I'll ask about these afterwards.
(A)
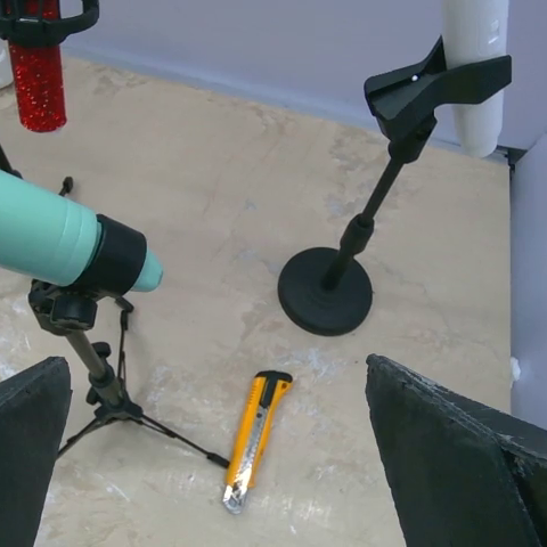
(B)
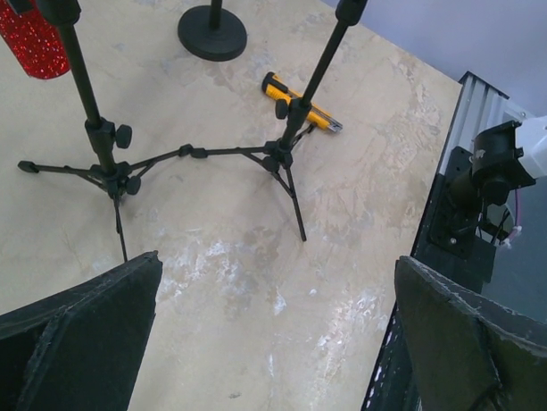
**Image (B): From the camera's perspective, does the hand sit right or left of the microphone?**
Right

